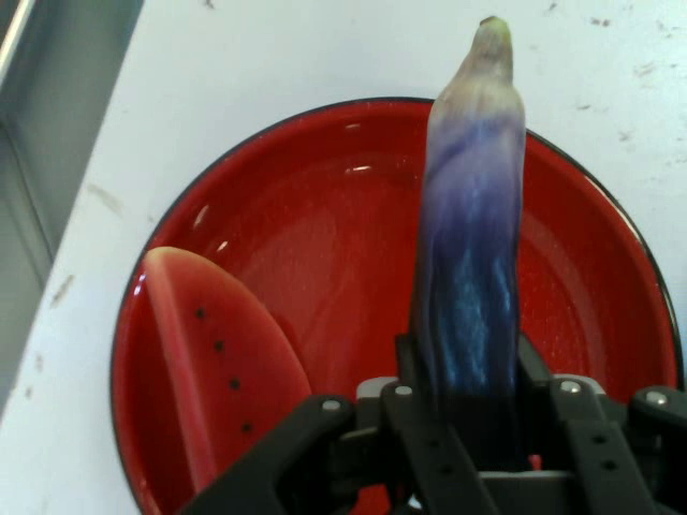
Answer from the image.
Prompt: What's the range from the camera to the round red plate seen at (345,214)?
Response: 33.5cm.

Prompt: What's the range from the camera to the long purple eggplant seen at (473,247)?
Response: 15.3cm.

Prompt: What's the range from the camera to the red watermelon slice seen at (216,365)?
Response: 25.9cm.

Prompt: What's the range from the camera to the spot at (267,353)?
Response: 28.7cm.

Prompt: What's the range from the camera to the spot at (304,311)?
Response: 32.5cm.

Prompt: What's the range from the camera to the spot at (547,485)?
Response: 10.8cm.

